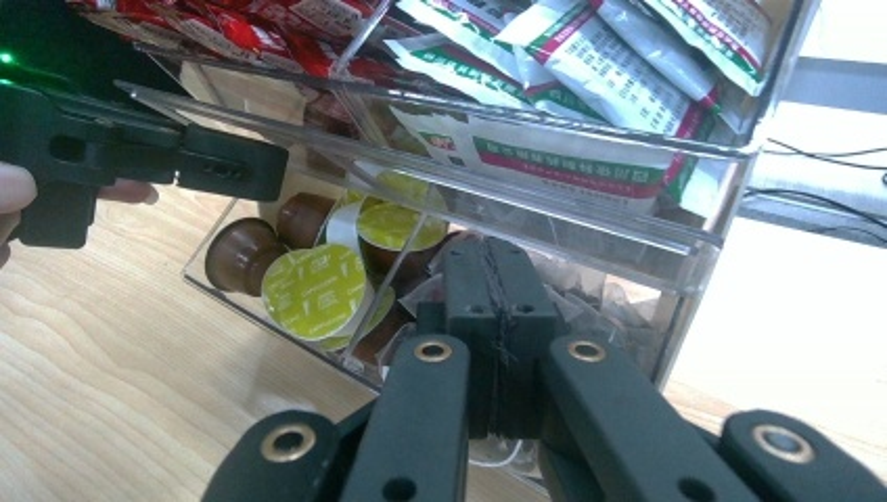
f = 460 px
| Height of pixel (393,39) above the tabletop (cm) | 20.7 |
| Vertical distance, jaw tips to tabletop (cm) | 17.6 |
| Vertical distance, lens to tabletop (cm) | 25.3 |
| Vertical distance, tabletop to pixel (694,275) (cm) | 13.8 |
